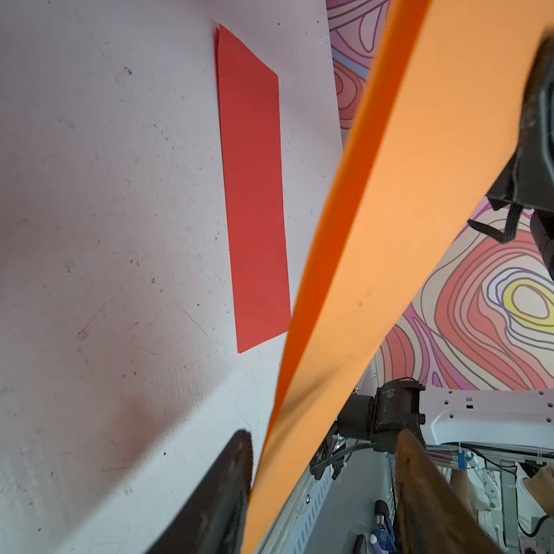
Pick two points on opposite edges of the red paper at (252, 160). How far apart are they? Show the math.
True size: about 30.3 cm
Edge pixels: (246, 47), (262, 341)
Apparent size = sqrt((262 - 246)^2 + (341 - 47)^2) = 294 px
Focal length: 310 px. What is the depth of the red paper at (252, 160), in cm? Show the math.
Distance = focal length * true size / apparent size = 310 * 30.3 / 294 = 31.9 cm
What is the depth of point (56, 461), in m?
0.162
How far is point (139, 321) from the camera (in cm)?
20.9
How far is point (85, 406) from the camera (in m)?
0.177
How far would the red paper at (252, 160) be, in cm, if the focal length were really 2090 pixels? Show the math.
Distance = focal length * true size / apparent size = 2090 * 30.3 / 294 = 215.4 cm
